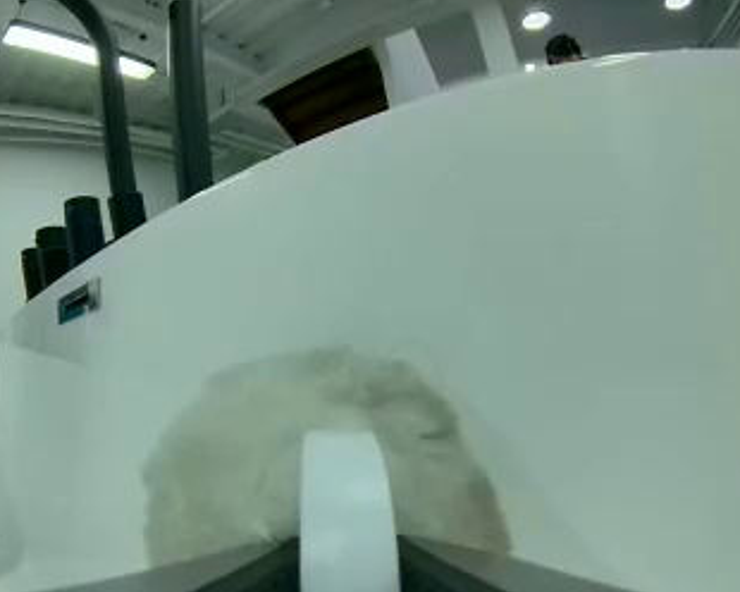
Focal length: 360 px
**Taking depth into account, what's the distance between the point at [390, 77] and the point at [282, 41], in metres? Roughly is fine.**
1.0 metres

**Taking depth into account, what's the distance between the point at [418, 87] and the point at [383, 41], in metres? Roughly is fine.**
0.9 metres

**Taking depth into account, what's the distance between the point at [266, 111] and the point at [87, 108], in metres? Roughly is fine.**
1.8 metres

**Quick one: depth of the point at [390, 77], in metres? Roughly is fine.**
3.0 metres

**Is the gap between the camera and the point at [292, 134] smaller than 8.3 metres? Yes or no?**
yes

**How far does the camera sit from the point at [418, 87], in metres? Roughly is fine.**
3.8 metres

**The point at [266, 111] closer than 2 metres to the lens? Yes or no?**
no

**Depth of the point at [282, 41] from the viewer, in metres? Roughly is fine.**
2.9 metres

